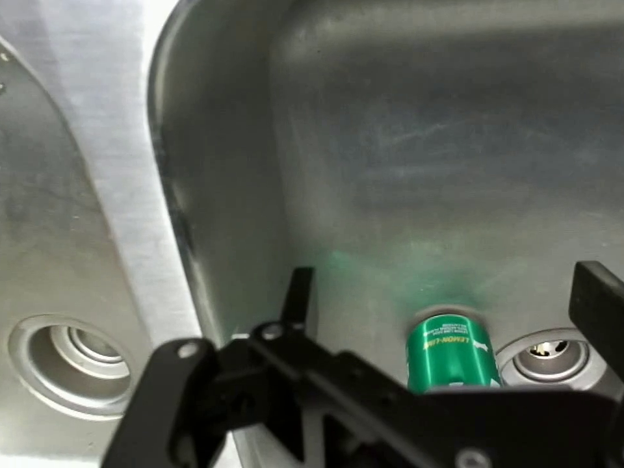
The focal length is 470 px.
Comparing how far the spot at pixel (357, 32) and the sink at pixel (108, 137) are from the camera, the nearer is the sink at pixel (108, 137).
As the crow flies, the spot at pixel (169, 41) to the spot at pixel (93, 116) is 0.031m.
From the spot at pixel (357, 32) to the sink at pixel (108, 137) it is 0.134m.
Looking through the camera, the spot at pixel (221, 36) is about 0.145m away.
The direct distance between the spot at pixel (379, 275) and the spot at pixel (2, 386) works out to 0.348m.
